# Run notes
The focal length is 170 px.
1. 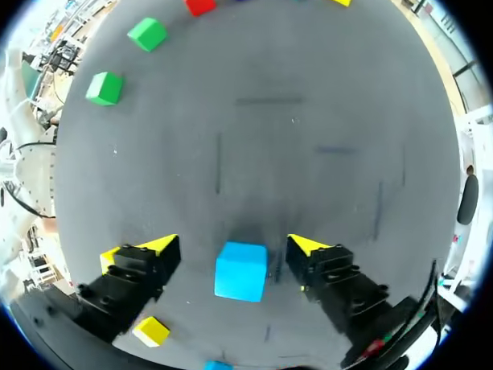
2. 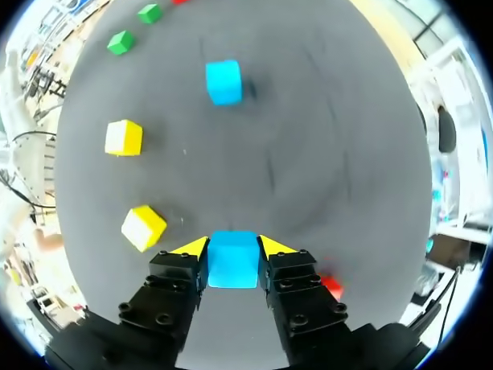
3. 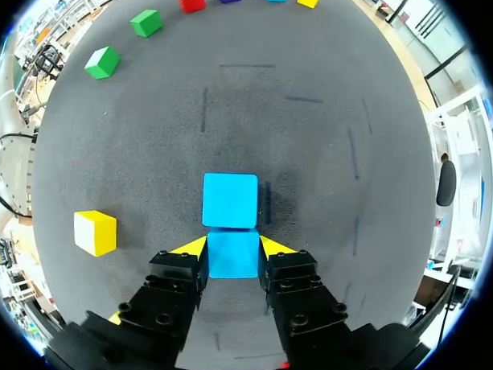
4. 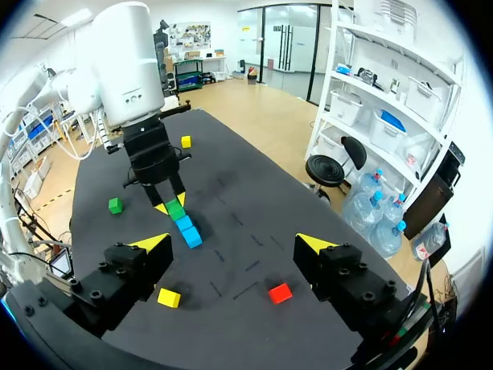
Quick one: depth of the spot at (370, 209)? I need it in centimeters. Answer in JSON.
{"answer_cm": 83.9}
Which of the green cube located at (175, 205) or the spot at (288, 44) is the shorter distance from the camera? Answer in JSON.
{"answer": "green cube located at (175, 205)"}
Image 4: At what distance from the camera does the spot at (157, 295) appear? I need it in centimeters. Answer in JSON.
{"answer_cm": 24.8}
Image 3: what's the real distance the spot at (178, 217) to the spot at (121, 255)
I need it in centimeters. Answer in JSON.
{"answer_cm": 7.3}
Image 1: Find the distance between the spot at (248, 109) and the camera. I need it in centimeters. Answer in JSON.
{"answer_cm": 11.5}
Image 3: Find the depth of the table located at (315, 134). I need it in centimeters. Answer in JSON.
{"answer_cm": 12.6}
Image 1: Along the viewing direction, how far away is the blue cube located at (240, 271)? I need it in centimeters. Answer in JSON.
{"answer_cm": 9.0}
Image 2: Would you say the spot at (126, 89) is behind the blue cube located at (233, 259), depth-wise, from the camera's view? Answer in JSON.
{"answer": true}
